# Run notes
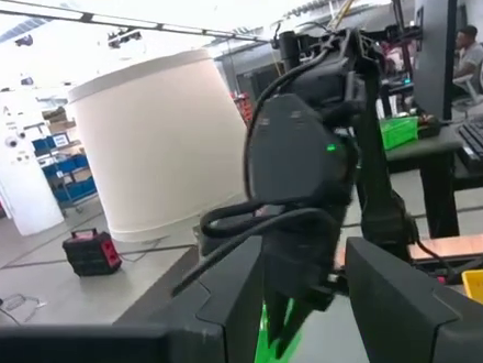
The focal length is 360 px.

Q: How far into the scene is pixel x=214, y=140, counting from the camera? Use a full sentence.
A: The distance from the camera to pixel x=214, y=140 comes out to 18.9in.
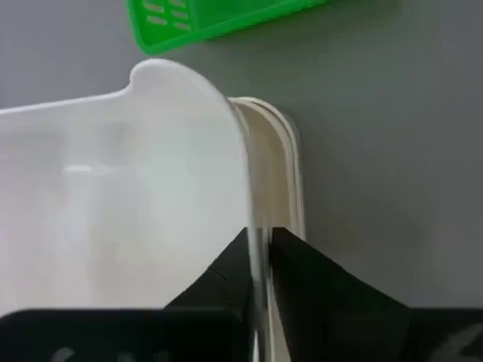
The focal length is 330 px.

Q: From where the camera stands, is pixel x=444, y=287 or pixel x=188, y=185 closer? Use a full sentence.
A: Weighing pixel x=444, y=287 against pixel x=188, y=185 for camera distance, the nearer is pixel x=188, y=185.
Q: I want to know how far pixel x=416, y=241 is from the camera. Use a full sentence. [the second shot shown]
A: Pixel x=416, y=241 has a depth from the camera of 9.1in.
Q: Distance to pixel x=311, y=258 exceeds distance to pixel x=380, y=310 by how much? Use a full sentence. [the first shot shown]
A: Pixel x=311, y=258 is farther from the camera than pixel x=380, y=310 by 7.2in.
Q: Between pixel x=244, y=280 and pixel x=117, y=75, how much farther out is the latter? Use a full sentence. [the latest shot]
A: The extra depth of pixel x=117, y=75 over pixel x=244, y=280 is 7.9in.
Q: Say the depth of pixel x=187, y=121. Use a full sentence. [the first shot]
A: Pixel x=187, y=121 is at a depth of 18.3in.
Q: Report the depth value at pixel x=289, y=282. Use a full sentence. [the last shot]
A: The depth of pixel x=289, y=282 is 3.1in.
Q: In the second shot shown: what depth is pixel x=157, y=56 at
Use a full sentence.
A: Looking through the camera, pixel x=157, y=56 is about 10.1in away.
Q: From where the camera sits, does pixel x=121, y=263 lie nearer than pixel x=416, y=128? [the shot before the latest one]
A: No
